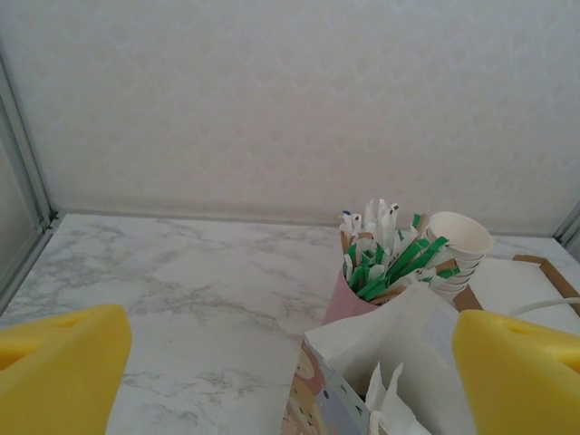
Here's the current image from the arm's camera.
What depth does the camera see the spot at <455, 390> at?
Roughly 0.292 m.

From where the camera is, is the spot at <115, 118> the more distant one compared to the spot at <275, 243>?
No.

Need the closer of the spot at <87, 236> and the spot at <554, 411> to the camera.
The spot at <554, 411> is closer to the camera.

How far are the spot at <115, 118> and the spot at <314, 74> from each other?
My estimate is 0.348 m.

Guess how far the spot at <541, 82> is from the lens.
Estimated at 0.631 m.

